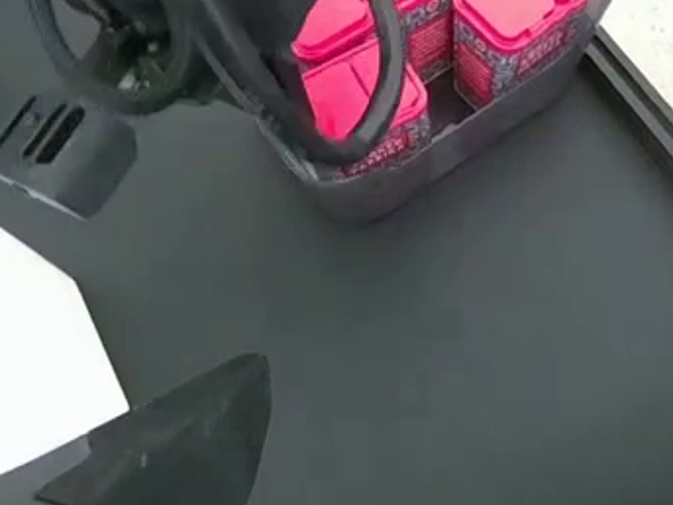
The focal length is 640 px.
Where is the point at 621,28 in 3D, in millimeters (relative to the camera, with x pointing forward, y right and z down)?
(1305, 614, -485)

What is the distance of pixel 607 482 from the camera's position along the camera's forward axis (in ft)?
1.036

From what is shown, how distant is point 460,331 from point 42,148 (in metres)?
0.227

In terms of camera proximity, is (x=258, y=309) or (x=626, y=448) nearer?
(x=626, y=448)

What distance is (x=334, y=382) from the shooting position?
361 mm

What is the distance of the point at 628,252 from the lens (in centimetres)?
35.1

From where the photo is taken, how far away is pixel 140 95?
224 millimetres

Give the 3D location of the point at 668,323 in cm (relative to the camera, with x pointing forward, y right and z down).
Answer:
(33.4, 18.8, 4.0)

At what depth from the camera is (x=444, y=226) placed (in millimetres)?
376

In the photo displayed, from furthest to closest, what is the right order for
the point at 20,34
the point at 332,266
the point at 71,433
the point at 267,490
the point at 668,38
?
1. the point at 668,38
2. the point at 20,34
3. the point at 332,266
4. the point at 267,490
5. the point at 71,433

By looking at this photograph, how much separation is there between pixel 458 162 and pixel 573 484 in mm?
194

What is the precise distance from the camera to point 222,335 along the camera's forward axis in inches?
15.03

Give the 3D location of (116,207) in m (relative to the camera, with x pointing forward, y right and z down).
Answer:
(0.420, -0.134, -0.027)

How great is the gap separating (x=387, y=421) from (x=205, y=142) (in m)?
0.210

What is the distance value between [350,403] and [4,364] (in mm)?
167

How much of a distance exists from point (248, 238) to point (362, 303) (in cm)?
8.1

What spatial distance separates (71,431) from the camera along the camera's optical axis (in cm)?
30.9

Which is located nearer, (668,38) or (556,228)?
(556,228)

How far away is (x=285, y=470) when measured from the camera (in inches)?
13.82

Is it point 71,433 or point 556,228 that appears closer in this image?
point 71,433

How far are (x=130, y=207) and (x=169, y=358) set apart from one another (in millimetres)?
101

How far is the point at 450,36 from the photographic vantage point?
36.3cm

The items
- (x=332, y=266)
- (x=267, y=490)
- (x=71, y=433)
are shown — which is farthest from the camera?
(x=332, y=266)
